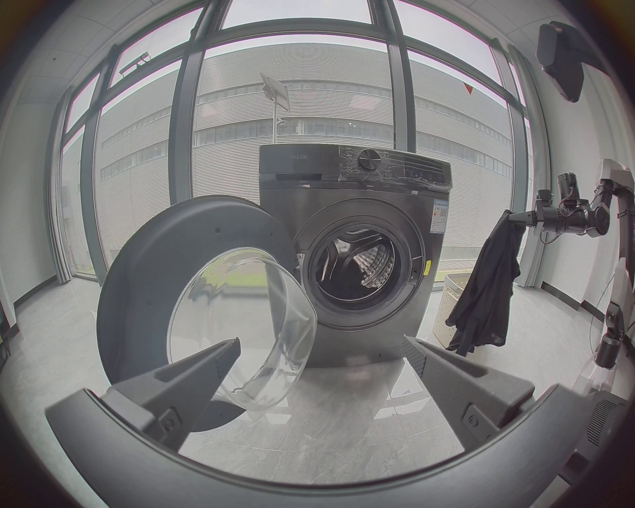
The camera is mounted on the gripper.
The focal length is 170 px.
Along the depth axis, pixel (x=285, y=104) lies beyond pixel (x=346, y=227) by 39 cm.
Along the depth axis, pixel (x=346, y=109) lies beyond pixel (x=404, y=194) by 45 cm.
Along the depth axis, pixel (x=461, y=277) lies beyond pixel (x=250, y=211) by 52 cm.
